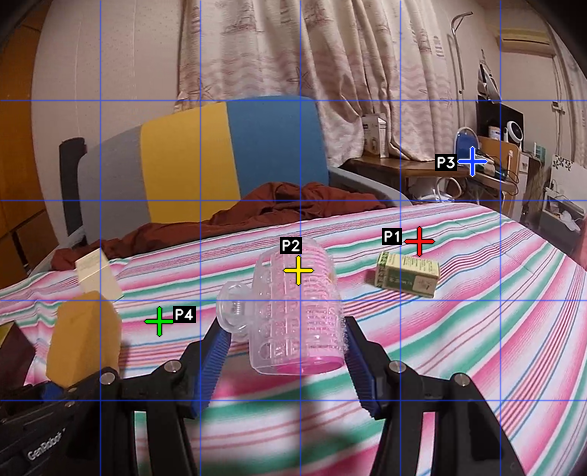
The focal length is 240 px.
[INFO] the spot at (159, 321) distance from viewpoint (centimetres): 21.2
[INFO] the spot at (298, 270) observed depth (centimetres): 11.4
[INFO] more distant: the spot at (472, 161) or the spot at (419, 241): spot at (472, 161)
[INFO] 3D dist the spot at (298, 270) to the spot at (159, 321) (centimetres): 19.2
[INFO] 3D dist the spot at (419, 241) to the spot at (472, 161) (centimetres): 149.9
